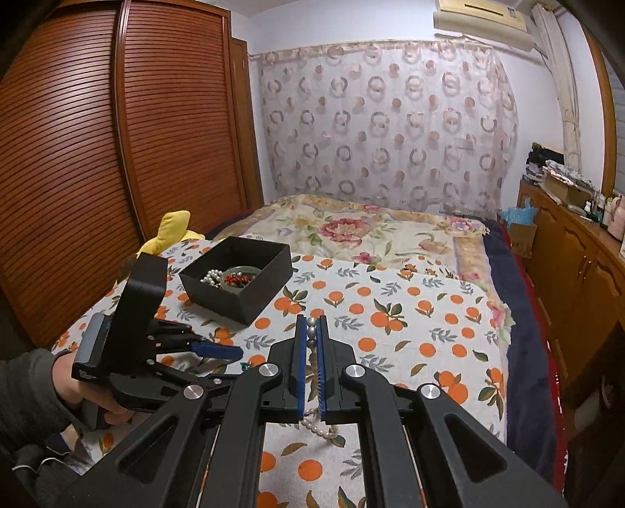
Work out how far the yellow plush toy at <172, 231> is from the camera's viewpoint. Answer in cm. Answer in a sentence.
Seen from the camera, the yellow plush toy at <172, 231> lies at a depth of 68.1 cm.
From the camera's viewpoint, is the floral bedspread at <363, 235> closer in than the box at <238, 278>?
no
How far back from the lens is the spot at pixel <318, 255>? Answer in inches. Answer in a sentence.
The camera is separated from the spot at pixel <318, 255> by 38.4 in.
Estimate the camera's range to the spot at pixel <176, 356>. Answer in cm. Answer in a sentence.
The camera sees the spot at pixel <176, 356> at a depth of 26.3 cm.
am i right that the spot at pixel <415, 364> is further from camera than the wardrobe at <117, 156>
no
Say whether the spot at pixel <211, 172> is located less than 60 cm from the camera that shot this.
no
